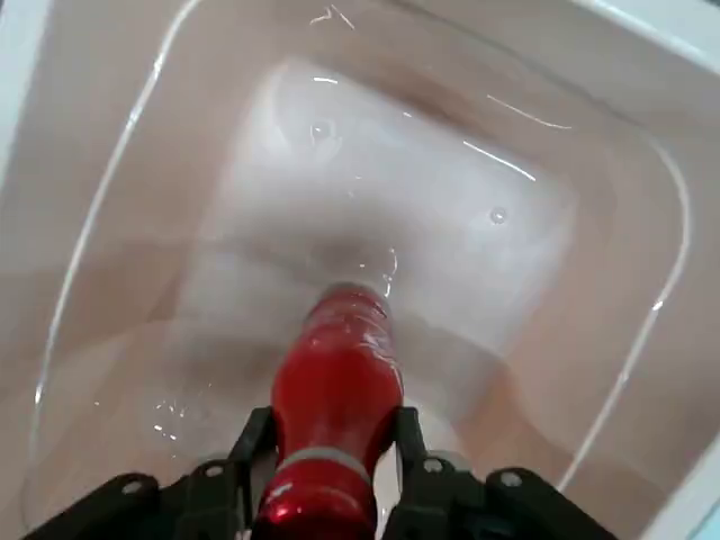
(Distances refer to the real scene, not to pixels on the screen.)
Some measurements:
- What's the as-the-crow-flies distance from the spot at 262,72 to the spot at 288,129?
- The distance of the spot at 262,72 from the spot at 288,129 is about 3.3 cm.
- Distance from camera to the spot at 262,72 minus distance to the spot at 172,495: what is it?
- Measured from the camera, the spot at 262,72 sits behind the spot at 172,495 by 13.5 cm.
- Please report the distance between the lens and the spot at 163,48.
- The scene depth at the spot at 163,48 is 15.5 cm.
- Depth-wise, the spot at 628,84 or the spot at 288,129: which comes first?
- Comparing how far the spot at 628,84 and the spot at 288,129 are from the camera, the nearer is the spot at 628,84.
- distance camera the spot at 100,402
- The picture puts the spot at 100,402 at a depth of 24.4 cm.
- I'm wondering how far the spot at 100,402 is from the spot at 345,66.
- From the spot at 345,66 to the spot at 100,402 it is 23.2 cm.
- From the spot at 628,84, how far is the spot at 172,495?
- Measured point to point, the spot at 628,84 and the spot at 172,495 are 16.2 cm apart.
